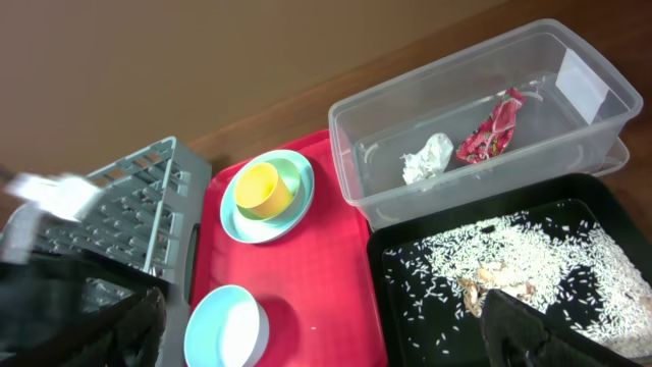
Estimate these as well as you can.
Relative to the end effector, the yellow cup falls on the left.
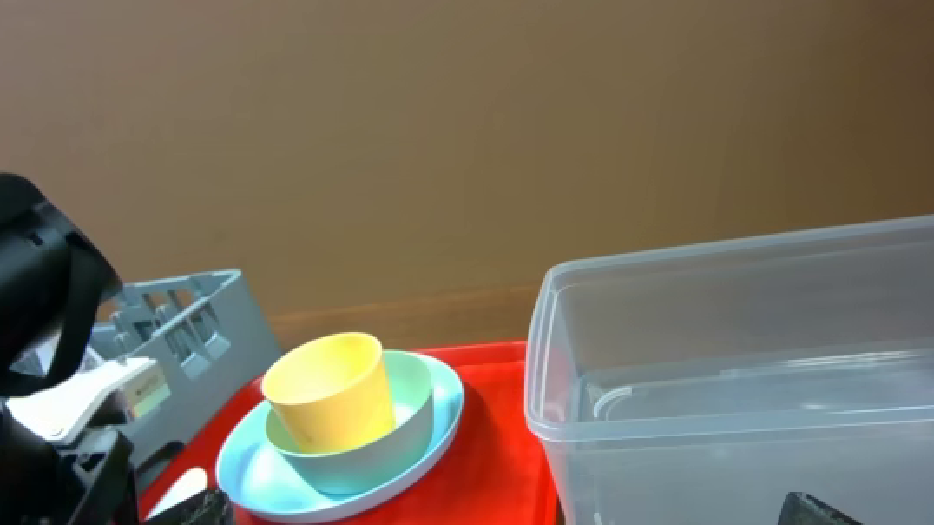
Relative to the end effector, the pale green bowl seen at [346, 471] falls on the left.
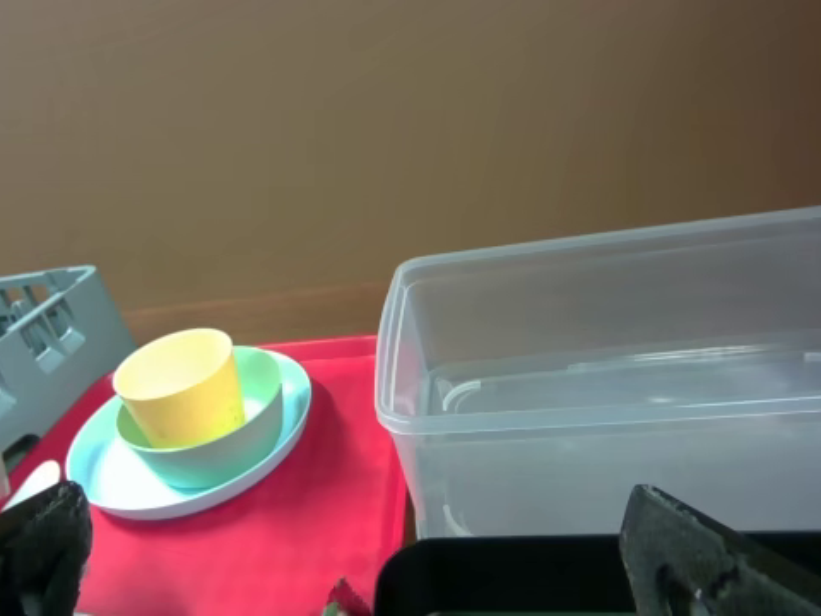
Relative to the end effector, the yellow cup falls on the left.
